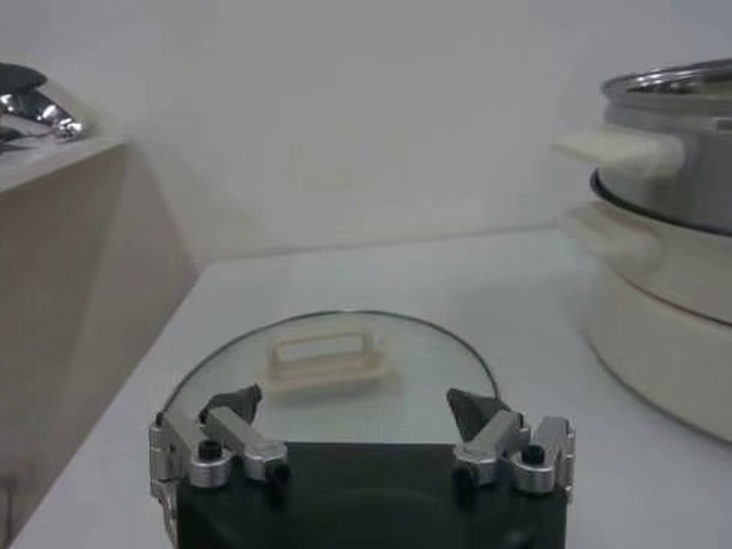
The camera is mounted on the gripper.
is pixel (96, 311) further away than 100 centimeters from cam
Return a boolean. False
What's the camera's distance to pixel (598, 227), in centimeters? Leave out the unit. 35.6
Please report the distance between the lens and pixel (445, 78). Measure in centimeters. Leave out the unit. 62.7
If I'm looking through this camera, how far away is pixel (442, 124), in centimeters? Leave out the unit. 65.1
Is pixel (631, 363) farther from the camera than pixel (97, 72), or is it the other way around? pixel (97, 72)
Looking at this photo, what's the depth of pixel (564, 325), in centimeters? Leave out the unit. 48.7
